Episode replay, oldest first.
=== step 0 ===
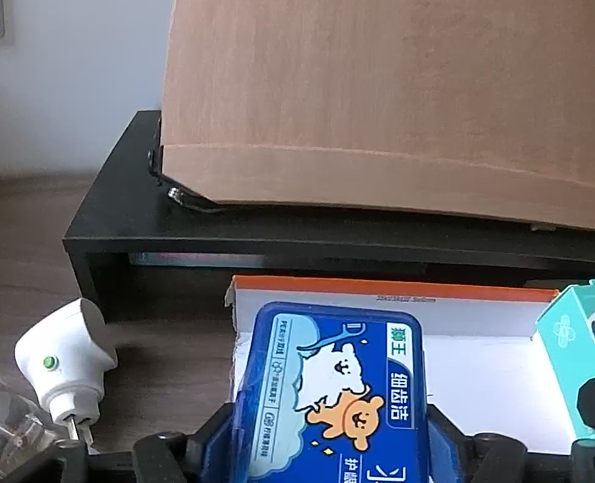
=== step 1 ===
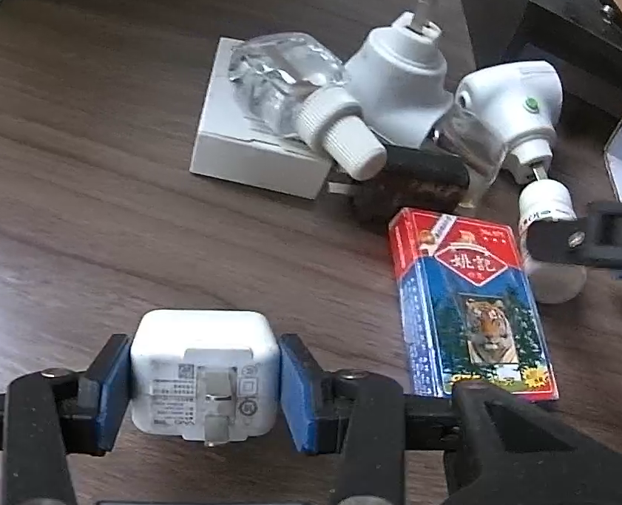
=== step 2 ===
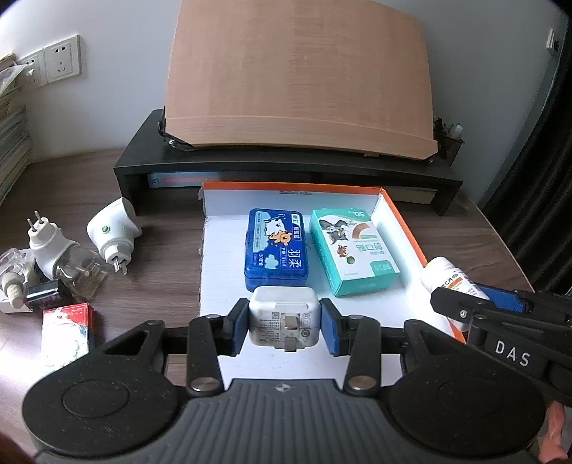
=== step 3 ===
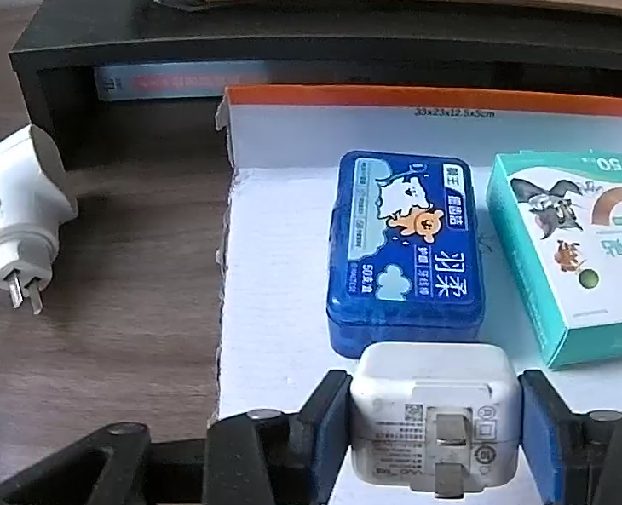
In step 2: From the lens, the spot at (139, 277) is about 24.9 centimeters away.
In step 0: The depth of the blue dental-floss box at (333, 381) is 13.3 centimeters.
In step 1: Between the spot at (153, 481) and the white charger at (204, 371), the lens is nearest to the white charger at (204, 371).
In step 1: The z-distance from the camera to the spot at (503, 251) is 24.0 centimeters.
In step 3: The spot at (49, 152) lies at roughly 27.6 centimeters from the camera.
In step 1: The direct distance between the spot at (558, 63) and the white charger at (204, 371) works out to 37.1 centimeters.
